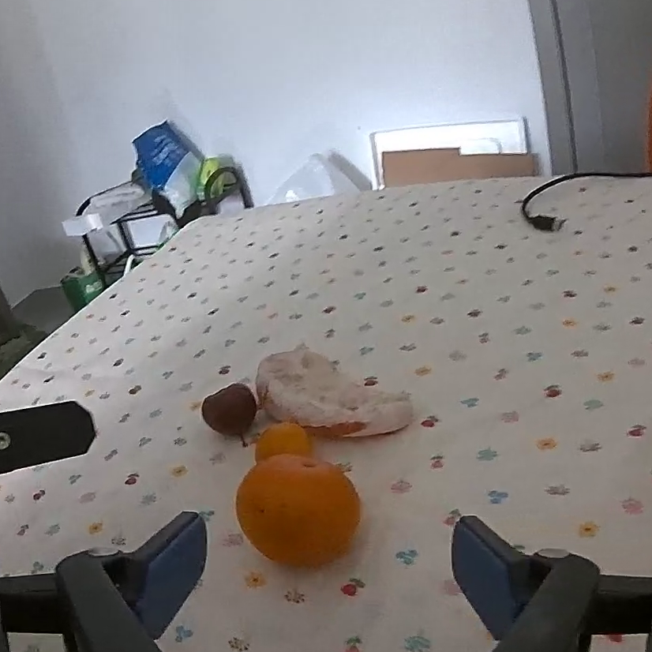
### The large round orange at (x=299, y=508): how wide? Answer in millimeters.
Approx. 44 mm.

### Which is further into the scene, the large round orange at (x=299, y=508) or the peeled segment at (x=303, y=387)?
The peeled segment.

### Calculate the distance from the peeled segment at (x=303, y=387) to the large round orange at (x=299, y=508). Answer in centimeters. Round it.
Approx. 8 cm.

